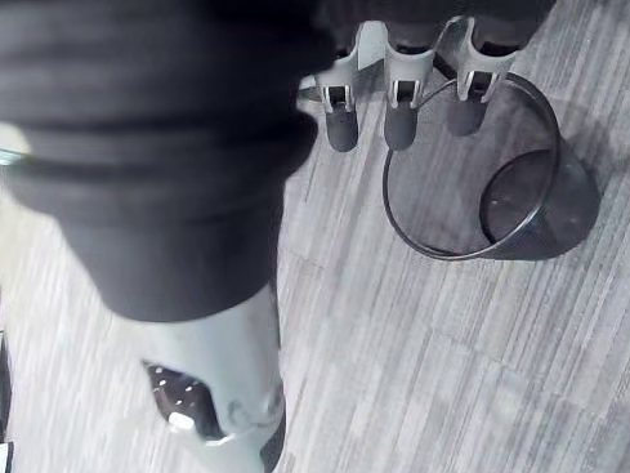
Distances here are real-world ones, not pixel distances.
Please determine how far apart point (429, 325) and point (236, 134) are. 0.704 meters.
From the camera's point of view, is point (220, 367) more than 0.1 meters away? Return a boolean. False
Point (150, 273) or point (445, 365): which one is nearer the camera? Point (150, 273).
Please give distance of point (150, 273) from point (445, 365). 0.687 meters.
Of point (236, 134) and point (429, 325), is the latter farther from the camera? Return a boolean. True
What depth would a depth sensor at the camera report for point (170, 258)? 0.060 meters.
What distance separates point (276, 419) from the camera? 0.089 meters.
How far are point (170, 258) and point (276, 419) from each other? 0.050 meters.
